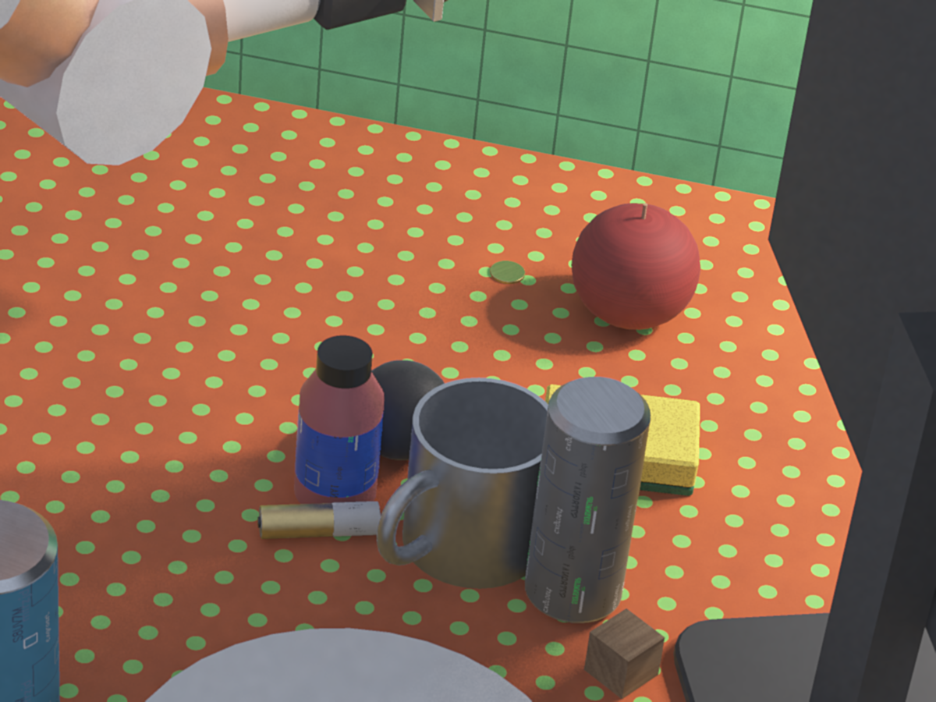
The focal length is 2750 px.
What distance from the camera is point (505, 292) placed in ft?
5.563

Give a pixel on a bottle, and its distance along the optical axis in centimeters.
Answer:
(339, 426), 148.1 centimeters

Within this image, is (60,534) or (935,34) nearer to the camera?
(935,34)

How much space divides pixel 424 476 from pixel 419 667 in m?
0.101

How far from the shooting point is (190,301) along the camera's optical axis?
5.456 ft

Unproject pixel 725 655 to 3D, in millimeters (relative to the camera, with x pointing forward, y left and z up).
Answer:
(1450, -135, -160)

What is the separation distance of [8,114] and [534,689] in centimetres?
59.8

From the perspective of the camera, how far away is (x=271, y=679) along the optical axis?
4.607 ft

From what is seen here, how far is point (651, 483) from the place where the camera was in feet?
5.112

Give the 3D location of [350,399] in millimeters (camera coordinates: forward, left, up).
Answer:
(1478, 63, -26)

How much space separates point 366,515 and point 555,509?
126 mm

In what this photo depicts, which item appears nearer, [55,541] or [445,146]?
[55,541]

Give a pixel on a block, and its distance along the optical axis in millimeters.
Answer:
[624, 653], 1419 millimeters

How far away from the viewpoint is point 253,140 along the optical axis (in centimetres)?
180.2

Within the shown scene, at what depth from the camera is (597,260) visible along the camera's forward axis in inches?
64.48

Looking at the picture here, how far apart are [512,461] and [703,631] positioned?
0.480ft

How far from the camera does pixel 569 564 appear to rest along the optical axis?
1.443 metres

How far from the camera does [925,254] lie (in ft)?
4.217

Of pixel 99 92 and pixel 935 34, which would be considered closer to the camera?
pixel 935 34
